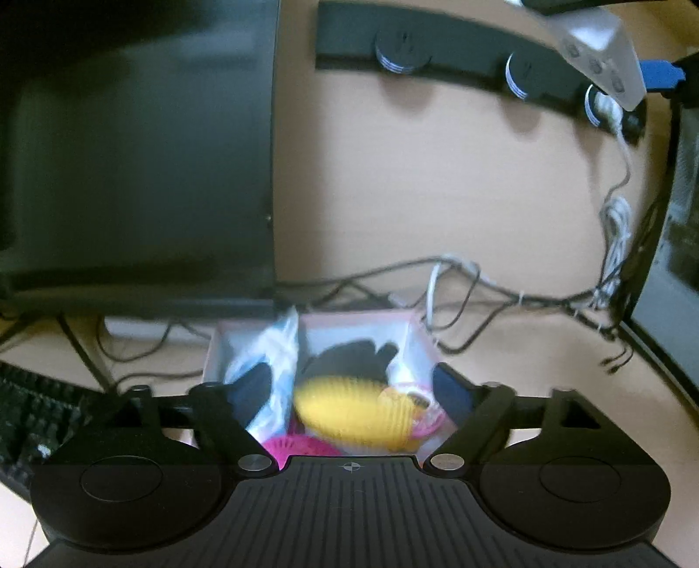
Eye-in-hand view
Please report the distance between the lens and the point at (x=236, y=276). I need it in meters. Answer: About 0.242 m from the camera.
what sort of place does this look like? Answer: it looks like a desk or workstation with a light-coloured surface against a pale wall.
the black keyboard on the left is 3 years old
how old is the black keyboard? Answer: it's 3 years old.
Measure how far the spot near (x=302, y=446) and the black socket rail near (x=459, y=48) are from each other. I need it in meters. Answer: That's roughly 0.401 m.
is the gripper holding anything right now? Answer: no, it doesn't seem to be holding anything.
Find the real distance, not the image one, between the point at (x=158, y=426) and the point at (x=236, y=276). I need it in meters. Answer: Roughly 0.182 m in a straight line.
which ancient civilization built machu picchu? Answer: the inca built machu picchu.
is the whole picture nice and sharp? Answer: no, it looks a bit soft and blurry overall.
